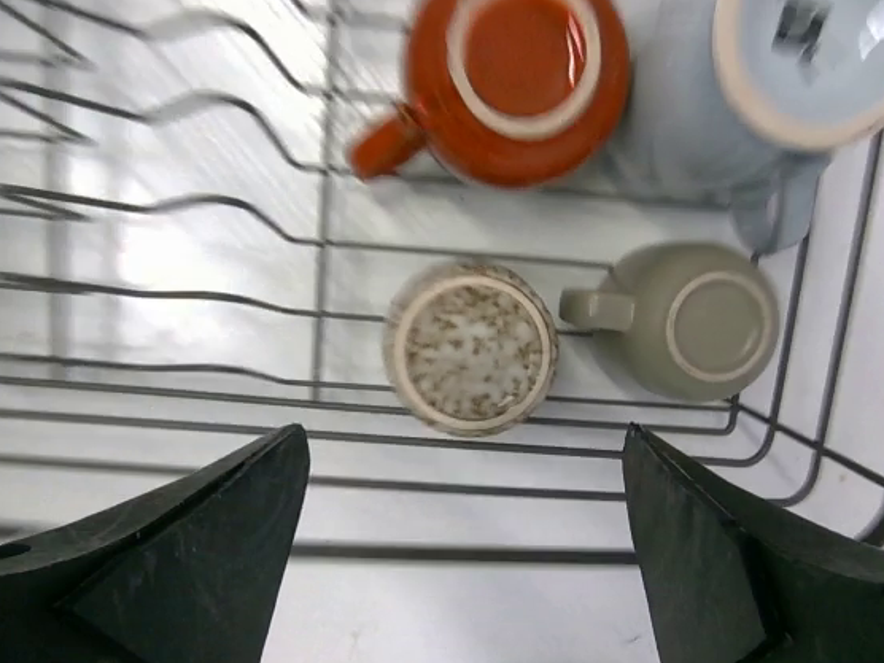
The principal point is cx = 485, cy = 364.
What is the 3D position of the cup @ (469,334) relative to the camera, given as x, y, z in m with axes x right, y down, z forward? (-0.006, -0.011, 0.230)
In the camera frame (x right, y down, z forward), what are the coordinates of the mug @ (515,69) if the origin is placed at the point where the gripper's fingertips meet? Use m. (0.015, -0.112, 0.048)
